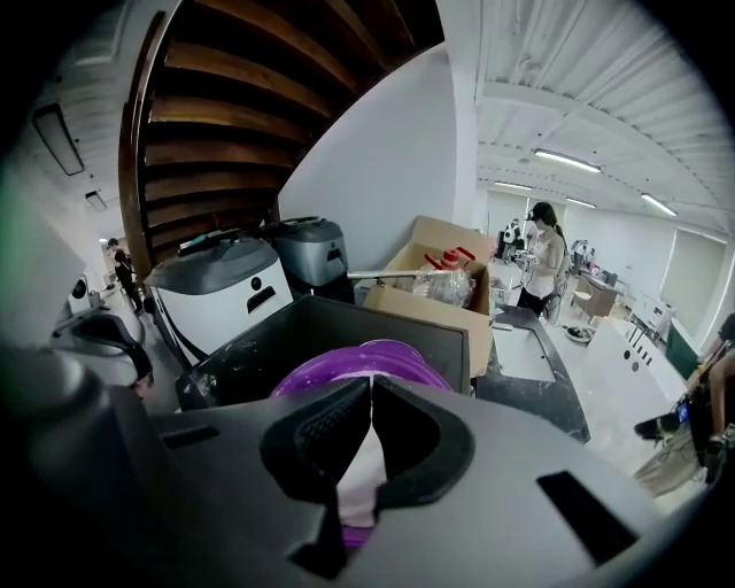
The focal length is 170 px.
- Of the tub at column 380, row 357 and the spot at column 494, row 163, which has the smaller depth?
= tub at column 380, row 357
- Which is the more distant of the spot at column 428, row 331 and the spot at column 507, row 175?
= spot at column 507, row 175
- What's the distance to the spot at column 223, row 279 from the camera position? I need it in millimetres. Number only.
= 477
- Distance of the spot at column 372, row 194 from the lens? I need it in millimetres. Number only.
= 1272
